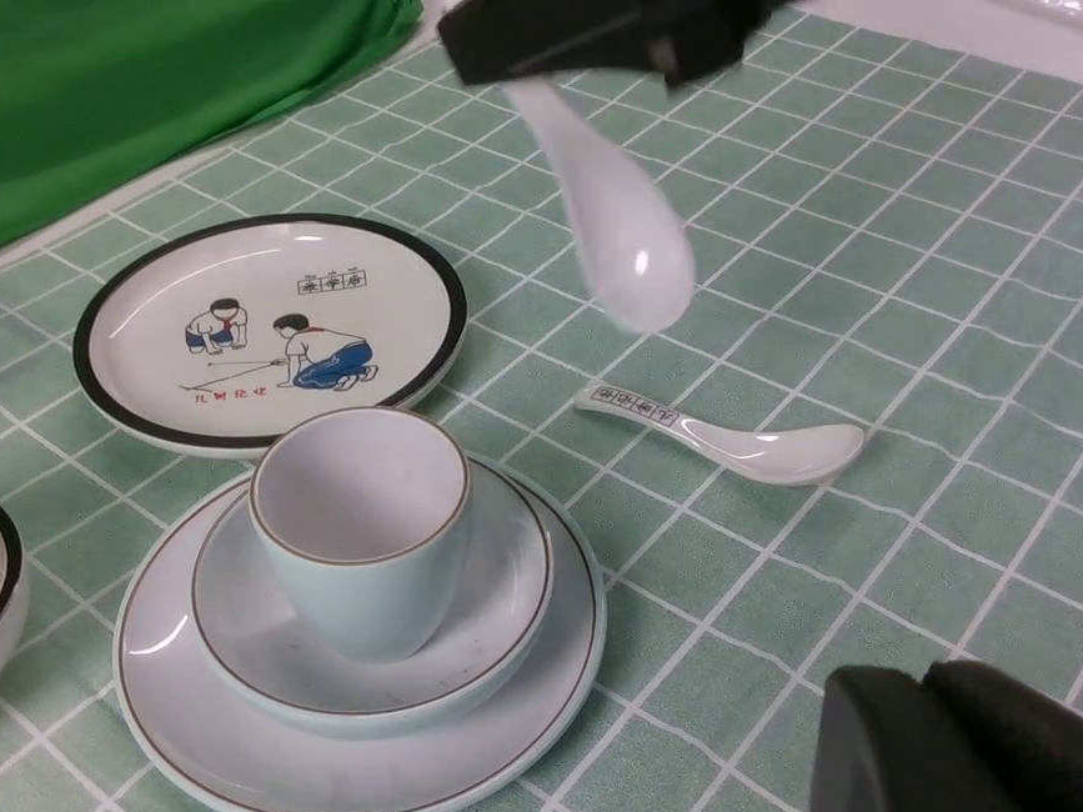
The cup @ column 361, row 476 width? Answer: Roughly 6.7 centimetres.
